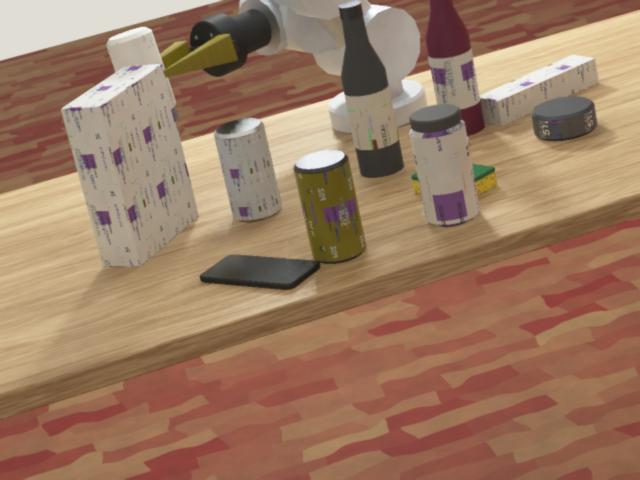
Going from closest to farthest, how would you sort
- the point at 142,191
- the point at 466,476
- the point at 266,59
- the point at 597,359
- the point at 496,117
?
the point at 142,191 → the point at 496,117 → the point at 466,476 → the point at 597,359 → the point at 266,59

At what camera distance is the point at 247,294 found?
6.526 feet

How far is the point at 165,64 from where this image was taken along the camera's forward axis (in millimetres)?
2321

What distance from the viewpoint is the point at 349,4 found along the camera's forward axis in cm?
221.0

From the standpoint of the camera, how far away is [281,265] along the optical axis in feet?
6.656

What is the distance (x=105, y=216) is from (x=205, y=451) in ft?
3.942

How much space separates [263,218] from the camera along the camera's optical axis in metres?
2.203

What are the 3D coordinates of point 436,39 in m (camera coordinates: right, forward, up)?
(0.157, 2.307, 0.271)

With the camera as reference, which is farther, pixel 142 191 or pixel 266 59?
pixel 266 59

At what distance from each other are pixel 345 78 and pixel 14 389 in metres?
0.635

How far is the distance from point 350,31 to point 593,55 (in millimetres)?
524

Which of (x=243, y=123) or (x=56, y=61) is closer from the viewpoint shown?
(x=243, y=123)

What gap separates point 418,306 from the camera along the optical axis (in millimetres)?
3669

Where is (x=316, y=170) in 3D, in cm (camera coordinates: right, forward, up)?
(-0.4, 197.6, 8.0)

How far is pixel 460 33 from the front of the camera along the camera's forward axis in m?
2.307

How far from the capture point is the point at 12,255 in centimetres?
227.3

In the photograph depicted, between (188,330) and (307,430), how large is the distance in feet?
4.431
